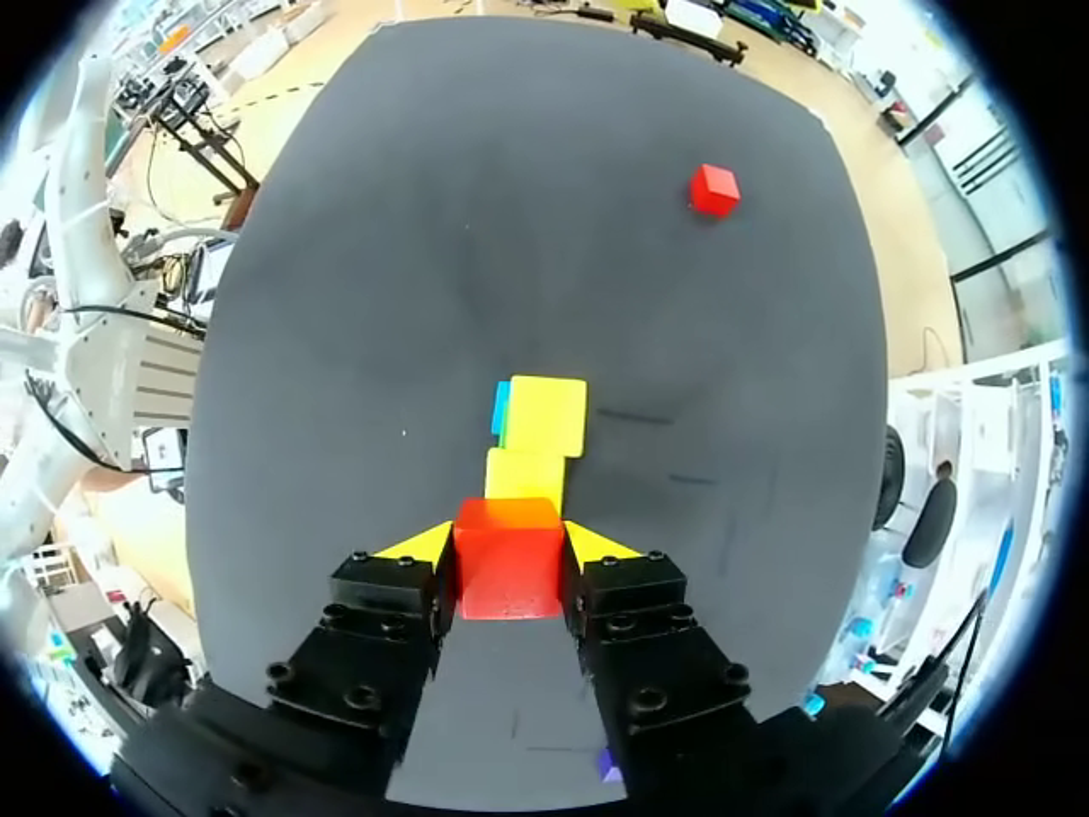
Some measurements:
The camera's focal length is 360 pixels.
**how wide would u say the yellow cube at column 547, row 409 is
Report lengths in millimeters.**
30

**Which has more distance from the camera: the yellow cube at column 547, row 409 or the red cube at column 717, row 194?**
red cube

